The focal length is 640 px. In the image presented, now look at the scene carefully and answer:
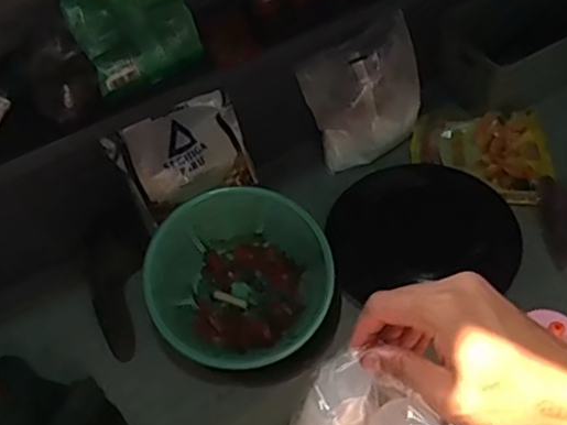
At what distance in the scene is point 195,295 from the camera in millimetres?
720

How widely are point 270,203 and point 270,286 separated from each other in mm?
96

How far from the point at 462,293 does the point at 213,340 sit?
0.39 metres

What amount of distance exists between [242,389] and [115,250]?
223mm

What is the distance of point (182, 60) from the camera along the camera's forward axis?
2.081 ft

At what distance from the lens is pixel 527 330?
0.35 meters

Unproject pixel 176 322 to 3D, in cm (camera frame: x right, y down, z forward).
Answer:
(-11.7, 12.0, 69.7)

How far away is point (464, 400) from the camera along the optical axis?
346 mm

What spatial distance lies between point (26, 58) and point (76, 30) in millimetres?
54

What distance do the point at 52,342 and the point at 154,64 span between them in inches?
13.88

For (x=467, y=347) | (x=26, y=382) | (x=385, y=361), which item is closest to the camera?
(x=467, y=347)

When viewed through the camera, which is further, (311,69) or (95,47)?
(311,69)

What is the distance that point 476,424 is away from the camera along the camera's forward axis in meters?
0.35

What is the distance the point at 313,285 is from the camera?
72.0 cm

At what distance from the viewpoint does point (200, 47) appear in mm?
640

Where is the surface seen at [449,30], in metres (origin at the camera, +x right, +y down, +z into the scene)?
(0.224, -0.245, 0.852)

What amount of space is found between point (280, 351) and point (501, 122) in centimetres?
44.3

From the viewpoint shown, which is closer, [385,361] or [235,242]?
[385,361]

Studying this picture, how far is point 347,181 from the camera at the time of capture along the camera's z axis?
892 millimetres

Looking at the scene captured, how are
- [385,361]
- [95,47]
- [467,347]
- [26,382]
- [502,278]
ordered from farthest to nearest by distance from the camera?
[502,278] → [26,382] → [95,47] → [385,361] → [467,347]

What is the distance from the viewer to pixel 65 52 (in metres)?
0.57

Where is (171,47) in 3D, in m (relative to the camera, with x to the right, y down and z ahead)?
(-0.108, -0.159, 0.612)
